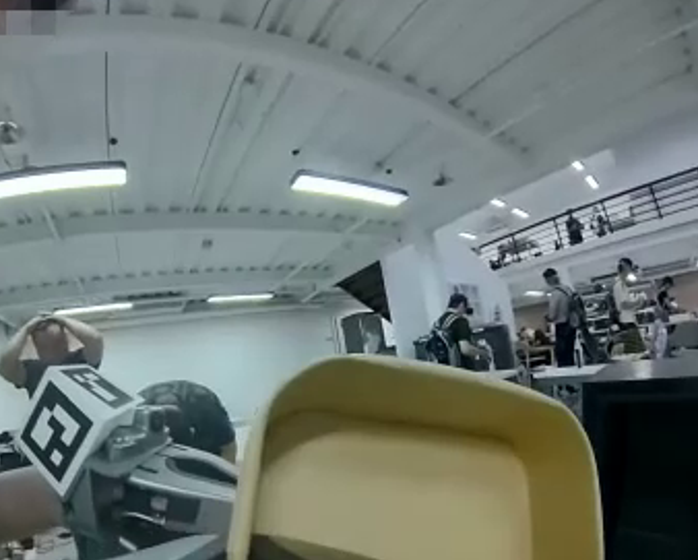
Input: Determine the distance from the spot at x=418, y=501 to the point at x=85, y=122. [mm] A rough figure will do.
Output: approx. 2394 millimeters
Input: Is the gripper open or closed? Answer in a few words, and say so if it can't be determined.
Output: Can't tell from this view
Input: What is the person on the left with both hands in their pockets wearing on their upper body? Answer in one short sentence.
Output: The person on the left has their hands raised to their head, not in their pockets, and is wearing a dark top.
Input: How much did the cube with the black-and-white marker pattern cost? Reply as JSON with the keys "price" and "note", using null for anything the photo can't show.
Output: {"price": null, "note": "The photo doesn't show what the cube cost."}
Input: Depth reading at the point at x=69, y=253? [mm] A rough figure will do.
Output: approx. 2514 millimeters
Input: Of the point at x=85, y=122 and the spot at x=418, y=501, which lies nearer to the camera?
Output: the spot at x=418, y=501
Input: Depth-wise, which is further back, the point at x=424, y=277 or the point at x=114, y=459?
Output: the point at x=424, y=277
